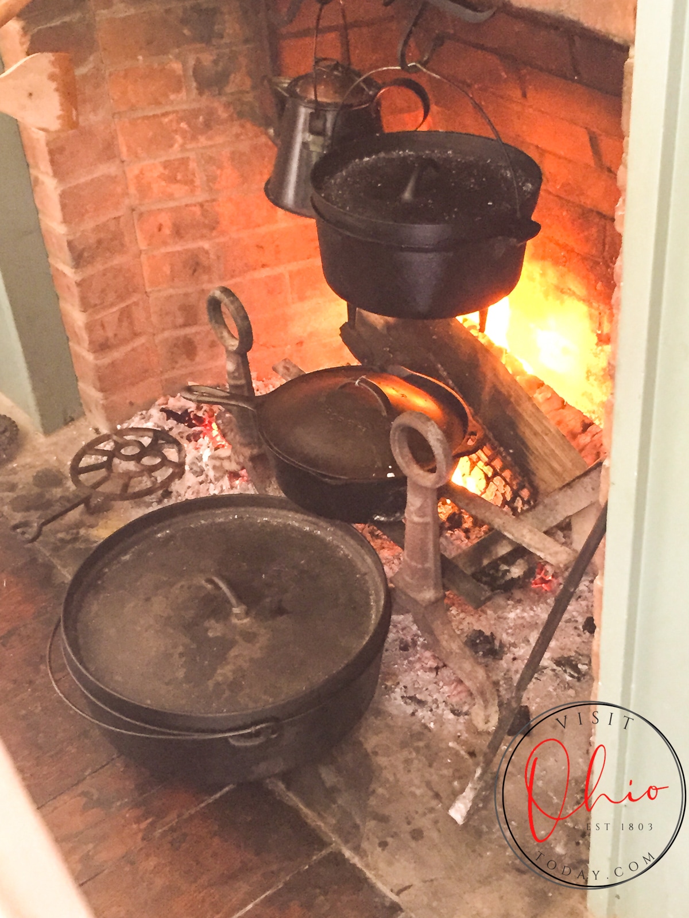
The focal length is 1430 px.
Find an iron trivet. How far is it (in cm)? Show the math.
Location: (117, 471)
Opposite edges: (12, 528), (175, 440)
Apparent span = √((175 − 12)² + (528 − 440)²) = 185 px
True span ≈ 29.6 cm
Distance from the camera = focal length × true span ÷ apparent span = 1430 × 29.6 ÷ 185 = 228.8 cm
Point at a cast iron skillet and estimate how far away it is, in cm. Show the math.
Location: (338, 425)
Opposite edges: (189, 386), (457, 458)
Apparent span = √((457 − 189)² + (458 − 386)²) = 278 px
True span ≈ 36.2 cm
Distance from the camera = focal length × true span ÷ apparent span = 1430 × 36.2 ÷ 278 = 186.2 cm
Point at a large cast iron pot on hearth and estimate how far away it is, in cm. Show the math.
Location: (225, 638)
Opposite edges: (49, 663), (388, 610)
Apparent span = √((388 − 49)² + (663 − 610)²) = 343 px
True span ≈ 42.1 cm
Distance from the camera = focal length × true span ÷ apparent span = 1430 × 42.1 ÷ 343 = 175.5 cm
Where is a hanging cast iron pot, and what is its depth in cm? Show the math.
Location: (424, 221)
Opposite edges: (317, 229), (532, 212)
Apparent span = √((532 − 317)² + (229 − 212)²) = 216 px
True span ≈ 26.2 cm
Distance from the camera = focal length × true span ÷ apparent span = 1430 × 26.2 ÷ 216 = 173.5 cm
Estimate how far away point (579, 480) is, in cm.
189.8
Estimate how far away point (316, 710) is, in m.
1.671
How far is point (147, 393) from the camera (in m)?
2.385
